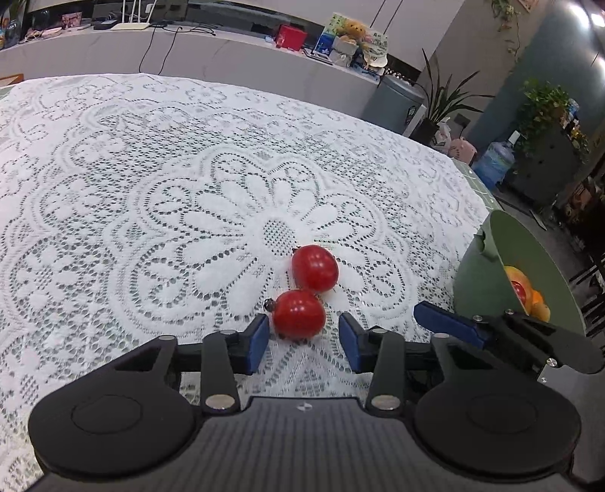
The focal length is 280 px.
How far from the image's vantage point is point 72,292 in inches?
5.04

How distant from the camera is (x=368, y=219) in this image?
10.96 inches

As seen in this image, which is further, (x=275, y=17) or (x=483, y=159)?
(x=483, y=159)

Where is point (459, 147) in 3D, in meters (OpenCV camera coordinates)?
(1.180, -0.800, 1.801)

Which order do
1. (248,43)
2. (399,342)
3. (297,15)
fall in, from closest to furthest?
(399,342) → (248,43) → (297,15)

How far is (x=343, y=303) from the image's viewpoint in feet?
0.66

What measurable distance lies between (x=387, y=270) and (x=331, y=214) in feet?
0.24

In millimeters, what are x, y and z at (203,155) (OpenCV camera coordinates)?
(-97, -94, 249)

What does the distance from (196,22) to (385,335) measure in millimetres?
1775

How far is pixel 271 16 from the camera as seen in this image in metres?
1.17

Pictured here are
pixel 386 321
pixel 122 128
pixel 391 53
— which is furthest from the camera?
pixel 391 53

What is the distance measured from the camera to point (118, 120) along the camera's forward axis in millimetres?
239

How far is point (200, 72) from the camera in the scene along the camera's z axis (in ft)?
3.69

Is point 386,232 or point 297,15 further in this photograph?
point 297,15

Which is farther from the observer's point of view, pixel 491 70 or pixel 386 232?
pixel 491 70

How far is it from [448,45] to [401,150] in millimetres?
1718

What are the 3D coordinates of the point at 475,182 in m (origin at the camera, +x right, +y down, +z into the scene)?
(0.389, -0.158, 0.540)

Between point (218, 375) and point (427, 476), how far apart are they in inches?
2.40

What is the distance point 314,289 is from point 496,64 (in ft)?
7.97

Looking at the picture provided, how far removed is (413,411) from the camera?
0.06m

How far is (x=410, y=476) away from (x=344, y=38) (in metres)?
1.74

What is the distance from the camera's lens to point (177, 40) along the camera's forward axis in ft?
3.14

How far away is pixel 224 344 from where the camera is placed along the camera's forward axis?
9.4cm
